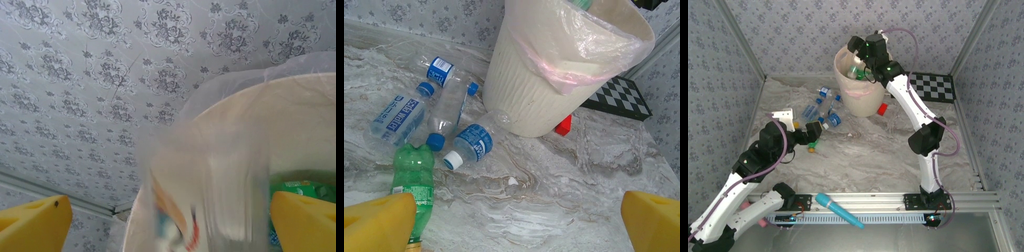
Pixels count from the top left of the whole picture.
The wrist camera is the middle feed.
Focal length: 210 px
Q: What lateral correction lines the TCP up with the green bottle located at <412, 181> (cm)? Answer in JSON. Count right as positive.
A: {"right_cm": -15.3}
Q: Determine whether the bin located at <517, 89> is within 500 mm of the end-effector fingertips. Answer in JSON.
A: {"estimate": true}
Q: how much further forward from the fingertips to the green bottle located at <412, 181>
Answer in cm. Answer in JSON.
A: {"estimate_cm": 16.5}
